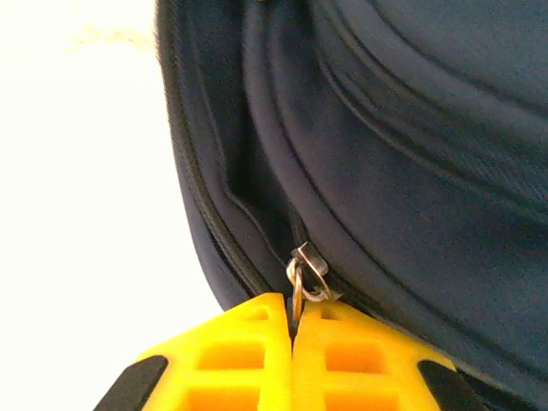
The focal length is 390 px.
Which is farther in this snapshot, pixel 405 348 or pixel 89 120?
pixel 89 120

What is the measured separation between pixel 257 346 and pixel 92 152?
6.09 inches

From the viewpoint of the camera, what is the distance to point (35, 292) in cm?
20.5

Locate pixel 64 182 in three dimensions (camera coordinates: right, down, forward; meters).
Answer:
(-0.103, -0.012, 0.193)

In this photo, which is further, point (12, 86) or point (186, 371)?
point (12, 86)

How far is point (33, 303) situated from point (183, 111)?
16.8 cm

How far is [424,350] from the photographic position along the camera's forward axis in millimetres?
66

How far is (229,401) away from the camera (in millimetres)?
61

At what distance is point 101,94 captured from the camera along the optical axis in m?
0.184

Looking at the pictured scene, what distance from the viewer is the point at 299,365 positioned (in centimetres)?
6.2

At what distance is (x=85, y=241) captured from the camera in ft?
0.650

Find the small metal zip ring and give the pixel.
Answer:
(307,277)

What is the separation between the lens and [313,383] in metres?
0.057

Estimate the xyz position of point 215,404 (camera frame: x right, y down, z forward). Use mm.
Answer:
(-9, 31, 61)

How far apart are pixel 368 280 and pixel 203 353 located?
37mm

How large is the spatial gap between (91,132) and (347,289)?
0.507 feet

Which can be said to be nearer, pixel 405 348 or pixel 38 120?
pixel 405 348

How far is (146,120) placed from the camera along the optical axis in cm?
18.5
